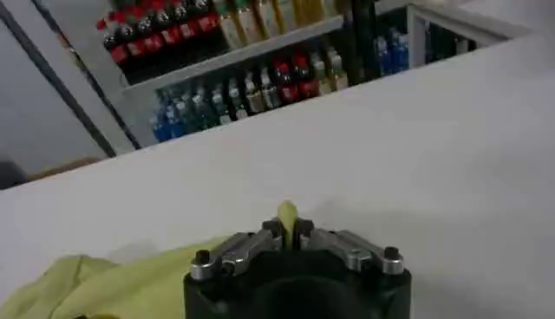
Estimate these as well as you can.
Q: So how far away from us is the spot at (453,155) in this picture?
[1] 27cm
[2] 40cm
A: 1
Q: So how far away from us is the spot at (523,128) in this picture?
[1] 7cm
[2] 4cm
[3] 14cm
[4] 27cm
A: 4
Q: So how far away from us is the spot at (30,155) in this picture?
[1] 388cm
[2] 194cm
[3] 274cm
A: 2
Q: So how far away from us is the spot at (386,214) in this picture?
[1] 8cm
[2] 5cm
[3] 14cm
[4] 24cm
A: 4
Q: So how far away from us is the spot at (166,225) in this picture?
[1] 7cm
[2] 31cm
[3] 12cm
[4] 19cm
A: 2
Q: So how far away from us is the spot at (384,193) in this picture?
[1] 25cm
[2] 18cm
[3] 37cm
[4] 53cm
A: 1
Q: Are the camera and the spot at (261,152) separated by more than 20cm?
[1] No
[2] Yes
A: 2
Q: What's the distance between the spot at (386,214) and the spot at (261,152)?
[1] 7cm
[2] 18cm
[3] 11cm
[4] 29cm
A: 2
